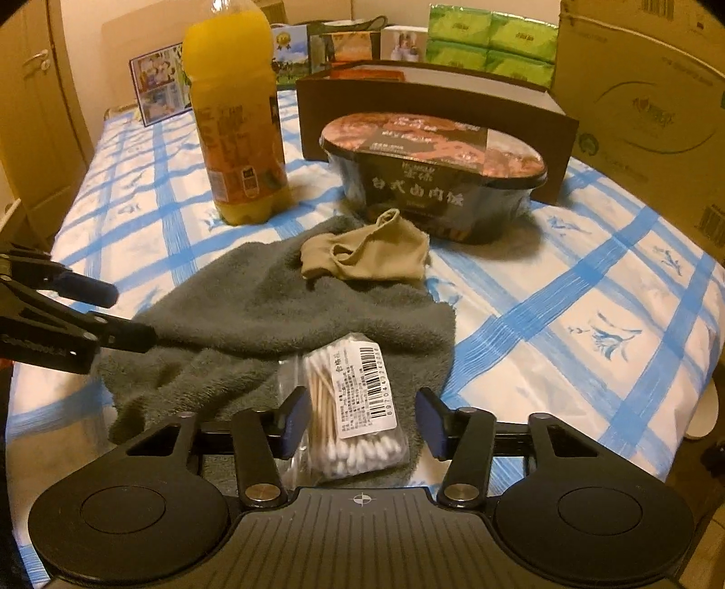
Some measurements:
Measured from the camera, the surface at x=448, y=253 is 29 cm away.
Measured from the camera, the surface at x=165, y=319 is 22 cm away.
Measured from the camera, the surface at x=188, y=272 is 28 cm away.
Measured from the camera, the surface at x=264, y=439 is 8 cm away.
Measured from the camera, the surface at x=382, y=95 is 33 cm away.
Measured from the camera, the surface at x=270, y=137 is 29 cm away.
